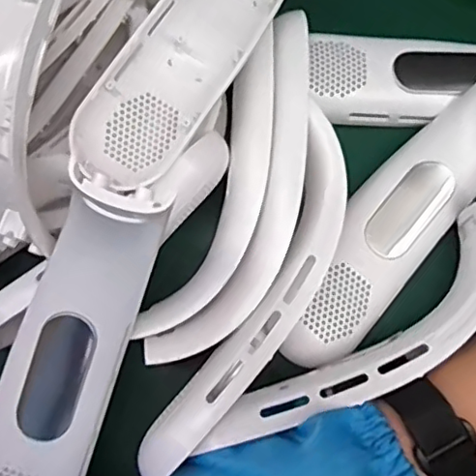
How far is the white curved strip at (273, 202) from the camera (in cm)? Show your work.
Endpoints: (300, 11), (156, 364)
True size ~ 19.0 cm
Size in pixels = sqrt((300 - 156)**2 + (364 - 11)**2) = 381 px
Focal length ~ 590 px
Distance from the camera = focal length * true size / size in pixels = 590 * 19.0 / 381 = 29.4 cm
